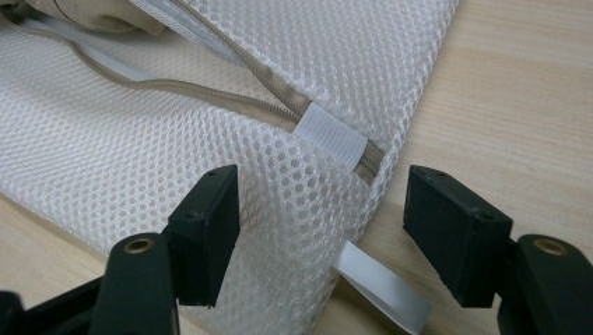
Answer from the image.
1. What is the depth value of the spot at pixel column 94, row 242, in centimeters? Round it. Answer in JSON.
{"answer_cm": 10}
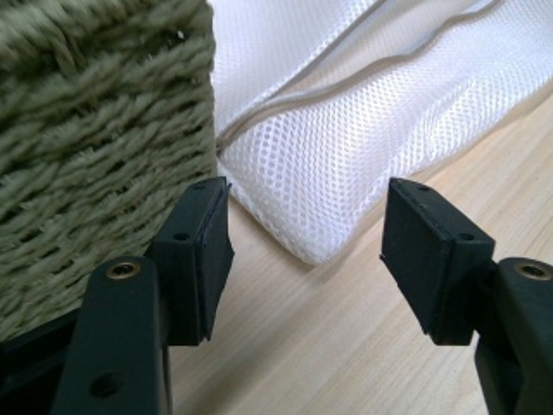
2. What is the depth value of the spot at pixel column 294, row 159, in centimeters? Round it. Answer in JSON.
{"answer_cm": 18}
